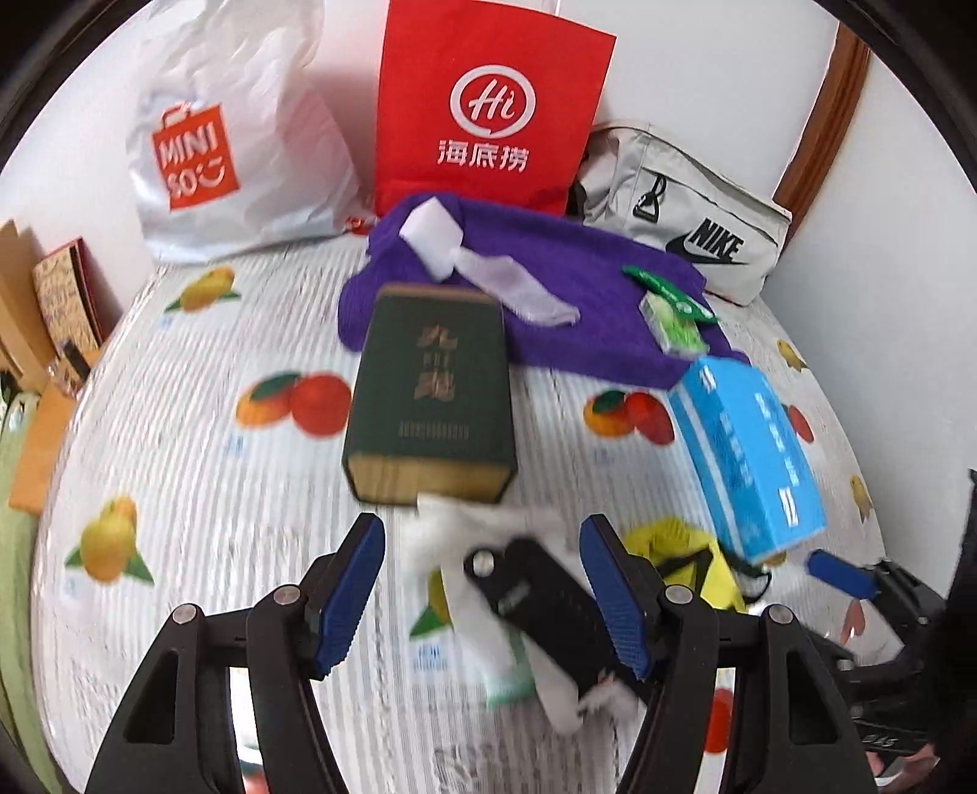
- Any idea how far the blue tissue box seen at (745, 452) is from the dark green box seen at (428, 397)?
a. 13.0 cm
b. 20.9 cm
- b
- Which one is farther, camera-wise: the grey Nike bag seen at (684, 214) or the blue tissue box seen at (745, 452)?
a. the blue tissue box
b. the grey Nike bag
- b
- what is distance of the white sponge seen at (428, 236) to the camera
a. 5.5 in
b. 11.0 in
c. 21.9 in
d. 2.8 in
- b
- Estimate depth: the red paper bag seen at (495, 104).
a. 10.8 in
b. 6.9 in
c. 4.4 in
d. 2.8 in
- a
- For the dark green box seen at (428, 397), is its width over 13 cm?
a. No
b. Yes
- a
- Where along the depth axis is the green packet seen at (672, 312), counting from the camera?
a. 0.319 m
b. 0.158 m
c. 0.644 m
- a
